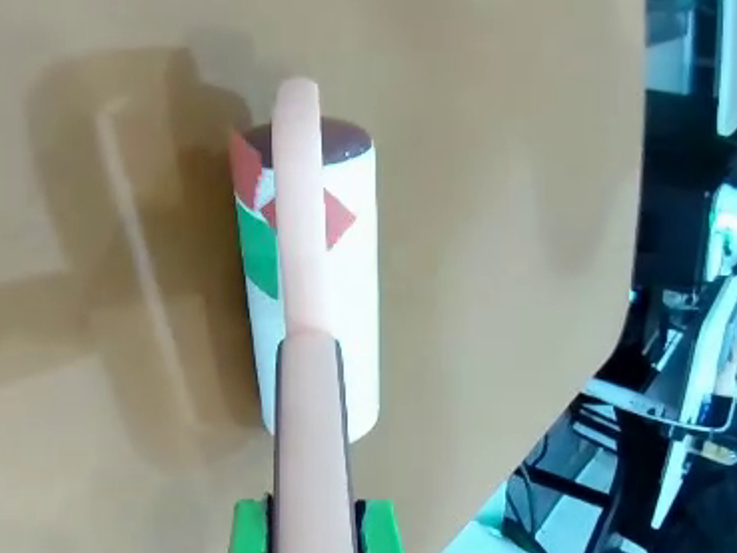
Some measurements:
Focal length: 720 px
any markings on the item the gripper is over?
Yes, it has red and green patches on a white surface.
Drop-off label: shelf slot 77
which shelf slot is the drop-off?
The drop-off is shelf slot 77.
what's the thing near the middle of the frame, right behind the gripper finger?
A cylinder with a dark end
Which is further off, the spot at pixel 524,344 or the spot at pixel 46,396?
The spot at pixel 524,344
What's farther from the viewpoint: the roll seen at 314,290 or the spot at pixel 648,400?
The spot at pixel 648,400
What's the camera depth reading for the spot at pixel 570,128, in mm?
439 mm
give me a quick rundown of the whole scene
A pale gripper finger with green parts at its base reaches over a mostly white cylinder on a tan surface. Shadows fall to the left of it. Past the surface edge on the right there's a dark, cluttered background with some pale equipment and cables.
